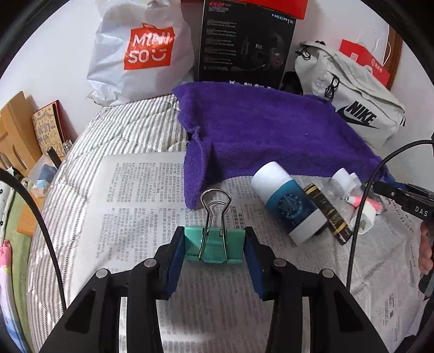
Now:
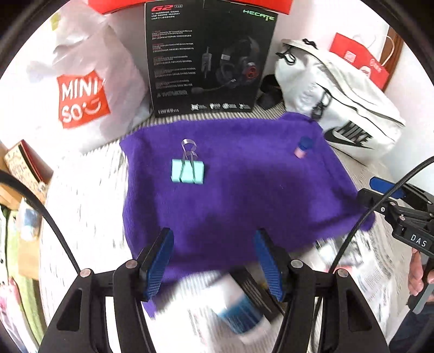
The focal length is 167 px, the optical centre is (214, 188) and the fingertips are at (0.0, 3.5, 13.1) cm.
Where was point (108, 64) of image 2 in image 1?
[181, 26]
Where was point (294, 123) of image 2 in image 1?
[312, 100]
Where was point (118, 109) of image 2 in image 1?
[175, 66]
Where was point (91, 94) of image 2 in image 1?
[162, 43]
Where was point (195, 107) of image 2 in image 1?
[232, 83]
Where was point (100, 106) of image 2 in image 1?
[164, 56]
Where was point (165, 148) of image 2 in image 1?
[212, 97]
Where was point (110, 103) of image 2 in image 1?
[172, 57]
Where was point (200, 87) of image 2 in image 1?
[237, 67]
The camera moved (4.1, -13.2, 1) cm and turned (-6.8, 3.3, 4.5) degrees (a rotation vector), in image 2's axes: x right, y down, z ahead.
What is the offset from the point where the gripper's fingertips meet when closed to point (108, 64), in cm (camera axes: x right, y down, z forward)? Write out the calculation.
Match in image 1: (181, 26)
Lens distortion: too large to triangulate
Depth ≈ 12.6 cm
Right of the camera ≈ -12.7 cm
Down from the camera ≈ -14.8 cm
Offset = (right, down, depth) - fingertips = (-12.7, -14.8, 12.6) - (0.0, 3.5, 13.1) = (-12.7, -18.3, -0.5) cm
Between the fingers? no
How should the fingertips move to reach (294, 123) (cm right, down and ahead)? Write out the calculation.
Match in image 1: (312, 100)
Lens distortion: too large to triangulate
Depth ≈ 27.4 cm
Right of the camera ≈ 15.4 cm
Down from the camera ≈ -12.4 cm
Offset = (right, down, depth) - fingertips = (15.4, -12.4, 27.4) - (0.0, 3.5, 13.1) = (15.4, -15.9, 14.3) cm
Between the fingers? no
